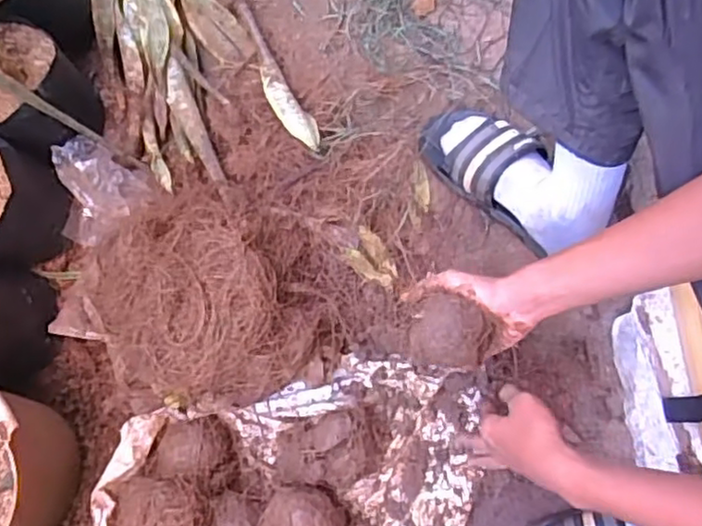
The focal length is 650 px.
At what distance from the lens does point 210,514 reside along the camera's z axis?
0.730 metres

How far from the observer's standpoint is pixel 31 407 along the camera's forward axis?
2.759 feet

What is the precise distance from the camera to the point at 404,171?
0.834 meters

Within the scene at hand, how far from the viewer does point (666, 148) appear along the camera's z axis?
52.1cm

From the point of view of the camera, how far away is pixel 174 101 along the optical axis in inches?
35.95

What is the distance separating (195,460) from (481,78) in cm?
61.4

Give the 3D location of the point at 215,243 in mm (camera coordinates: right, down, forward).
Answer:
(-158, -23, 757)

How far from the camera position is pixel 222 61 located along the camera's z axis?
945 millimetres

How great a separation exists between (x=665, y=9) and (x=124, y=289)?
0.639m

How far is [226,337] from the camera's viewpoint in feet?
2.372

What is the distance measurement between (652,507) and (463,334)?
214 mm

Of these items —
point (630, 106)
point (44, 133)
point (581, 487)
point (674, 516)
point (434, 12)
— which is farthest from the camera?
point (434, 12)

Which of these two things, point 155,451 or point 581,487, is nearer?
point 581,487

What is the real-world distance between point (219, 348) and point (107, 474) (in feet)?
0.717

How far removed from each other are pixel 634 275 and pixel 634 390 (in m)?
0.266

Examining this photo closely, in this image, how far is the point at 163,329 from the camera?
73.6 cm

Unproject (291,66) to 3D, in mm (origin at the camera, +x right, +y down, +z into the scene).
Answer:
(-84, -280, 923)

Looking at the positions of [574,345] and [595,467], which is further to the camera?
[574,345]

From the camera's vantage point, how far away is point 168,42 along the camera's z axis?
36.04 inches

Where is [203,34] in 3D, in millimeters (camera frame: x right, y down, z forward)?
(-216, -335, 952)

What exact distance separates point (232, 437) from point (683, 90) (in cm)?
62.9

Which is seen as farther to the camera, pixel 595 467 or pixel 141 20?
pixel 141 20

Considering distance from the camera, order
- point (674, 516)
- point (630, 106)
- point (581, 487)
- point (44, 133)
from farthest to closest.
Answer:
point (44, 133) > point (630, 106) > point (581, 487) > point (674, 516)
